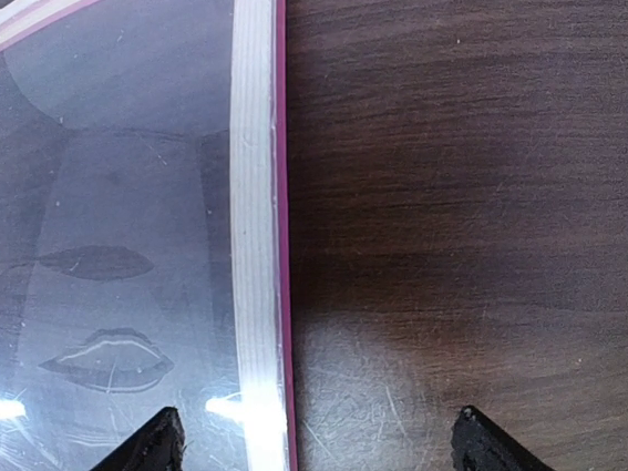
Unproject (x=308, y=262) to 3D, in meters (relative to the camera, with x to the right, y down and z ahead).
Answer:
(-0.002, 0.010, 0.141)

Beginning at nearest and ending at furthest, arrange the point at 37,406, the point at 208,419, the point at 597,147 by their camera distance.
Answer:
the point at 597,147, the point at 208,419, the point at 37,406

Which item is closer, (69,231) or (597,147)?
(597,147)

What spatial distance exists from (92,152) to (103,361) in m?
0.11

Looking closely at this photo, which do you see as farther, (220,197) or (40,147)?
(40,147)

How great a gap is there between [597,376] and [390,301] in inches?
3.86

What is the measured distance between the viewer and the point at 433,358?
0.13m

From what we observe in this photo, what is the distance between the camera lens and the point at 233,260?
147 millimetres

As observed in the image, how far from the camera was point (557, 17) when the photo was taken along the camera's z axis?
11.6 cm

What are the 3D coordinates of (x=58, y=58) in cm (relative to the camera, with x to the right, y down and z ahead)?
(-14.9, -10.3, 16.7)

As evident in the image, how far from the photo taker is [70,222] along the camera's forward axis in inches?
6.51

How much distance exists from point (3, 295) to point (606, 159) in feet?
1.08

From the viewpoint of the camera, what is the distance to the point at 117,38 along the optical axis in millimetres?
157

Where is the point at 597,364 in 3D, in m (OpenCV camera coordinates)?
(0.117, 0.053, 0.118)

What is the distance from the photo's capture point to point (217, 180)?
14.7 cm

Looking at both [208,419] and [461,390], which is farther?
[208,419]

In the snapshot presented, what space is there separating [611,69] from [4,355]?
374 millimetres

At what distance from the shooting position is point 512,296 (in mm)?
126

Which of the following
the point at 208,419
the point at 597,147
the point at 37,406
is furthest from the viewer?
the point at 37,406

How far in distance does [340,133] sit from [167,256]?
0.09 metres

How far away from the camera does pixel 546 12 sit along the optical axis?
117 mm

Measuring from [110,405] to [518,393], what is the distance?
19.5cm

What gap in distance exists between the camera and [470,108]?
12.7 centimetres
